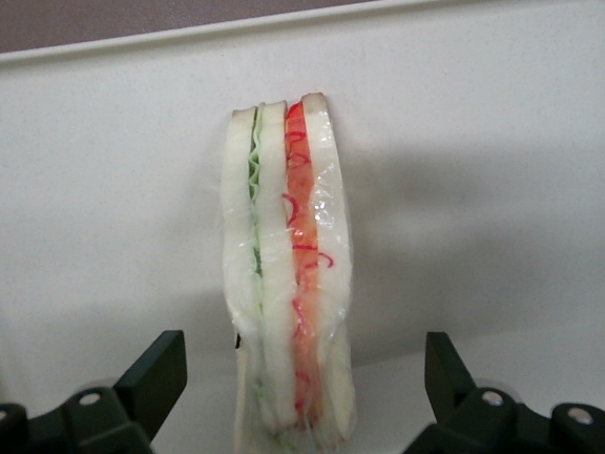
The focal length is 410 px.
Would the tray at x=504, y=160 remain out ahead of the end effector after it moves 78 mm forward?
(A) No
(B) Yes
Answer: A
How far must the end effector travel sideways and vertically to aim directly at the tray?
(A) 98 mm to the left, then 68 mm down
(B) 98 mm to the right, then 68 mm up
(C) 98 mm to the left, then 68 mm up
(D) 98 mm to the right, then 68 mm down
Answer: B
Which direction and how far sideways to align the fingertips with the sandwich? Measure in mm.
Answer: 7 mm to the left
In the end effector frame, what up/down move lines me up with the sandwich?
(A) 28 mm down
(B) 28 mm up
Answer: B
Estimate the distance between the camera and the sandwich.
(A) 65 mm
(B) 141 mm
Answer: B
